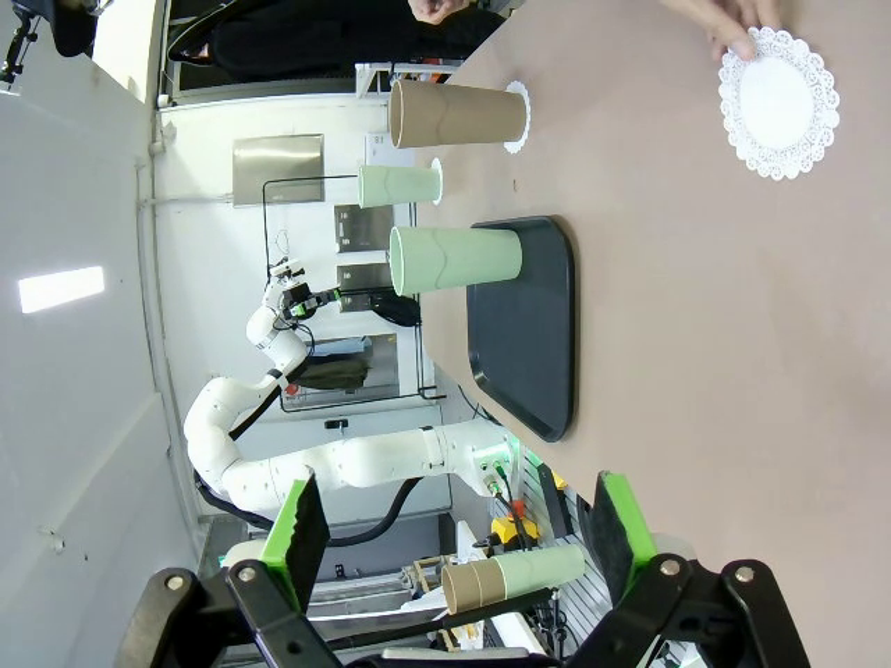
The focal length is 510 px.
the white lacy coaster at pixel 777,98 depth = 23.6 centimetres
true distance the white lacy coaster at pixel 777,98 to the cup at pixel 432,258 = 41.9 centimetres
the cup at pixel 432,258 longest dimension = 17.0 centimetres
